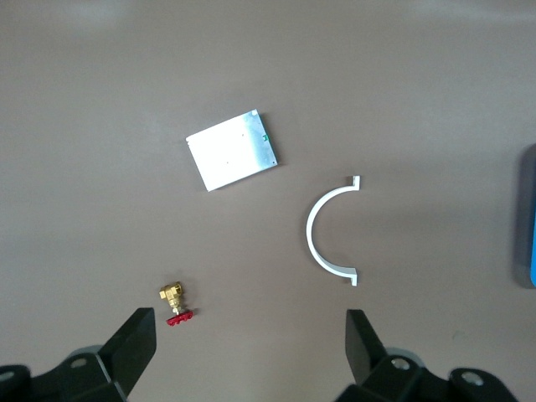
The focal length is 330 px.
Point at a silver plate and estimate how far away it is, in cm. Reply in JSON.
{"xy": [233, 150], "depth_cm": 55.0}
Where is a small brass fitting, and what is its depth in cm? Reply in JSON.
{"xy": [172, 292], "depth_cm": 61.6}
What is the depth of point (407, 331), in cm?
62.2
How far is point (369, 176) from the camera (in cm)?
58.0
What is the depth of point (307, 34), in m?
0.550
